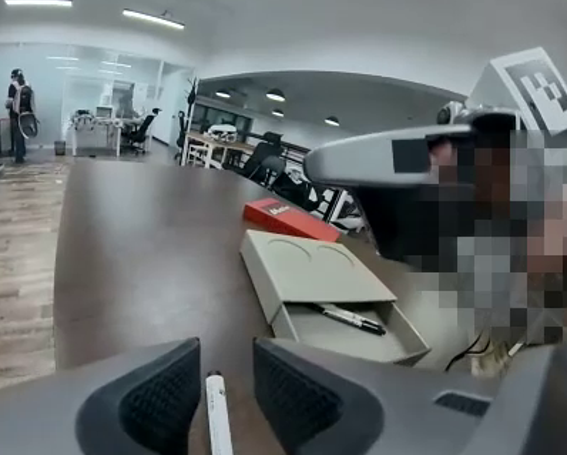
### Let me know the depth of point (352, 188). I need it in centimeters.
13.9 cm.

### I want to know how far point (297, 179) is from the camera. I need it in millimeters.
2635 mm.

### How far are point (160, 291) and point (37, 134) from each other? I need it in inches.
215.9 in.

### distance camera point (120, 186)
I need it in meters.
0.497 m.

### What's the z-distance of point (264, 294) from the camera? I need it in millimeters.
297 mm.

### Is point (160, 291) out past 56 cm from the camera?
Nope.

